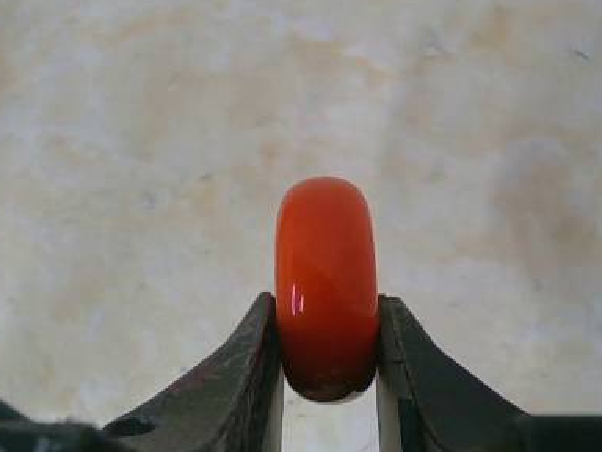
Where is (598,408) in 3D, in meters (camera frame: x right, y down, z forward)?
(0.107, 0.066, 0.212)

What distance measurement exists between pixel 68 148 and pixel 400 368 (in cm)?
31.4

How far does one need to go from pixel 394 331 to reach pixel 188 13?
0.791 feet

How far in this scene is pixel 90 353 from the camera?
14.50 inches

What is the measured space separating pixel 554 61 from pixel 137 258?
0.232 meters

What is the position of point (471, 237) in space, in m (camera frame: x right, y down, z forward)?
(0.066, 0.005, 0.235)

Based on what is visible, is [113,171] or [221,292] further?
[113,171]

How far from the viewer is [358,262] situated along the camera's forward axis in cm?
11.8

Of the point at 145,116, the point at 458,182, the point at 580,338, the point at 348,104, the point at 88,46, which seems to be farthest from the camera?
the point at 88,46

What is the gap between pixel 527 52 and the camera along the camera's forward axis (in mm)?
218

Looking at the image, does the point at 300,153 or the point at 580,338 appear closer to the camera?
the point at 580,338

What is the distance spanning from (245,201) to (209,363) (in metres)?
0.199

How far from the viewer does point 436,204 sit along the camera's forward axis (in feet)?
0.794

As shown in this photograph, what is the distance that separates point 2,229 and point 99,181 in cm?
10.0

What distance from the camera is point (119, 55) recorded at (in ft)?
1.107

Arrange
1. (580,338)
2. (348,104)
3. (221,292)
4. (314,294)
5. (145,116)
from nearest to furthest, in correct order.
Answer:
1. (314,294)
2. (580,338)
3. (348,104)
4. (221,292)
5. (145,116)

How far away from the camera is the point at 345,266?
4.58 inches

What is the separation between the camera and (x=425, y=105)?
242 mm

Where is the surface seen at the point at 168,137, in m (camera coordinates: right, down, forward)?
(-0.067, -0.045, 0.321)

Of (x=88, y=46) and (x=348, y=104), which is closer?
(x=348, y=104)

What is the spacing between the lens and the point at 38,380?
0.398 m

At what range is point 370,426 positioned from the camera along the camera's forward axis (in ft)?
0.871

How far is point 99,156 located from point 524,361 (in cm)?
24.9
